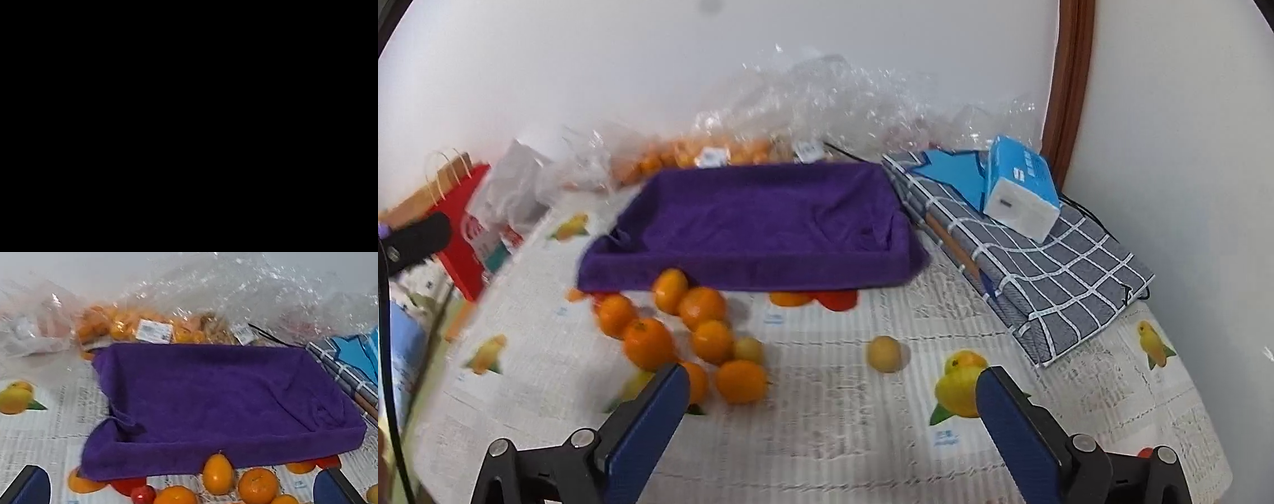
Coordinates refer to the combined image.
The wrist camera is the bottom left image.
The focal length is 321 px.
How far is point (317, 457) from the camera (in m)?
0.366
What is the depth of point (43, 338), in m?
0.419
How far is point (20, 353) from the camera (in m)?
0.427
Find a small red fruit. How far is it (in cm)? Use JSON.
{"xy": [142, 495], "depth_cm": 28.8}
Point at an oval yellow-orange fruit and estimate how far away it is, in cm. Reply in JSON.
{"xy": [218, 474], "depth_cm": 30.7}
